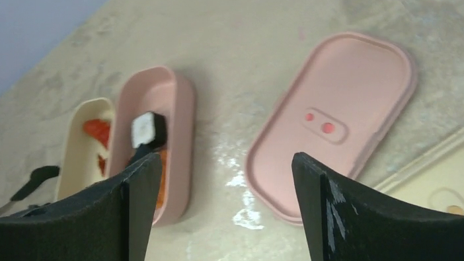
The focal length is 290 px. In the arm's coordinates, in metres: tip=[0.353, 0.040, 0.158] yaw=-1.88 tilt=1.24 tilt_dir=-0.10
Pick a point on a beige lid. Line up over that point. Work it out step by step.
Beige lid: pixel (461, 177)
Where the gripper would land: (313, 191)
Error right in the image ≈ 0.111 m
Error up in the image ≈ 0.003 m
Image right, in the arm's axes = (cos(yaw), sin(yaw)) = (cos(-1.88), sin(-1.88)) = (-0.304, -0.953)
Image up, in the arm's axes = (-sin(yaw), cos(yaw)) = (0.953, -0.304)
Move = error right × image right + error up × image up = 0.111 × (-0.304, -0.953) + 0.003 × (0.953, -0.304) = (-0.031, -0.107) m
New position = tip + move = (0.353, 0.040) + (-0.031, -0.107) = (0.322, -0.067) m
Length of the move = √((-0.031)² + (-0.107)²) = 0.111 m
Lined up before the move (within 0.02 m)? 0.111 ≥ 0.02, so no
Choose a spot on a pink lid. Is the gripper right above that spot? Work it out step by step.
Pink lid: pixel (335, 117)
Where the gripper would land: (313, 191)
Error right in the image ≈ 0.031 m
Error up in the image ≈ 0.063 m
Image right, in the arm's axes = (cos(yaw), sin(yaw)) = (cos(-1.88), sin(-1.88)) = (-0.304, -0.953)
Image up, in the arm's axes = (-sin(yaw), cos(yaw)) = (0.953, -0.304)
Move = error right × image right + error up × image up = 0.031 × (-0.304, -0.953) + 0.063 × (0.953, -0.304) = (0.051, -0.049) m
New position = tip + move = (0.353, 0.040) + (0.051, -0.049) = (0.404, -0.009) m
Length of the move = √(0.051² + (-0.049)²) = 0.071 m
Lined up (within 0.02 m)? 0.071 ≥ 0.02, so no
